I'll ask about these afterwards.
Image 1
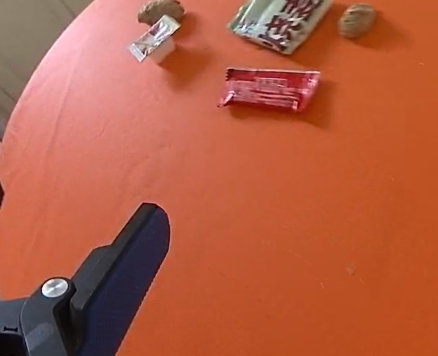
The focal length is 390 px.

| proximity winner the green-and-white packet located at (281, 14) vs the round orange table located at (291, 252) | the round orange table |
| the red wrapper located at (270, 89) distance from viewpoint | 29.5 cm |
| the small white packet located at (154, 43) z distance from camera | 35.3 cm |
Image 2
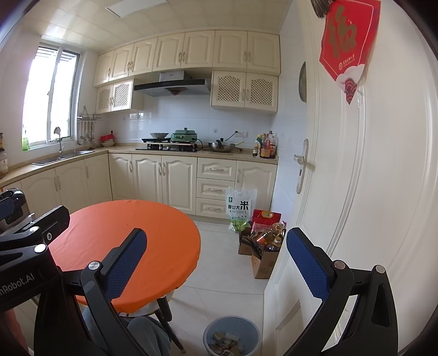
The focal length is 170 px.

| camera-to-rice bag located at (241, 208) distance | 177.9 cm |
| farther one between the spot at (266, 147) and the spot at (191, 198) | the spot at (191, 198) |
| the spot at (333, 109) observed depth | 41.4 cm |
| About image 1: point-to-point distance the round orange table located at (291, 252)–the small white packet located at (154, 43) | 23.2 cm |
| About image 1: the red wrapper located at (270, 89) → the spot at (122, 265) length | 23.0 cm |
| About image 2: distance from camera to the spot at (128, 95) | 203.6 cm |
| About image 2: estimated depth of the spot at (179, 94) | 217.5 cm |
